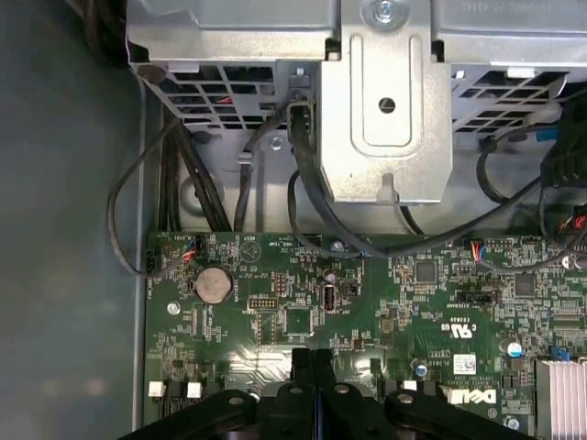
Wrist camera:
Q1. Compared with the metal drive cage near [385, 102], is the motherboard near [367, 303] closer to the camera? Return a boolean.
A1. False

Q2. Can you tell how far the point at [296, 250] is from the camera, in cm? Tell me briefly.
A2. 21 centimetres or so.

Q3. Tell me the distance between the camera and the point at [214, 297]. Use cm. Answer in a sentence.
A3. Its depth is about 20 centimetres.

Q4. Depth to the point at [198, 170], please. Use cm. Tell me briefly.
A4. Roughly 22 centimetres.

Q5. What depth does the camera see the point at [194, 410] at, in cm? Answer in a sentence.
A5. Its depth is about 10 centimetres.

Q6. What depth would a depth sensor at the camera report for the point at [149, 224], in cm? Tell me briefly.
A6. Roughly 21 centimetres from the viewpoint.

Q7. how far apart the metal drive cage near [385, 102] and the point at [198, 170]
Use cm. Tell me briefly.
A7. ~12 centimetres

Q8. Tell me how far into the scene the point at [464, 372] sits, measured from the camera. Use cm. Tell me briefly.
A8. 21 centimetres from the camera.

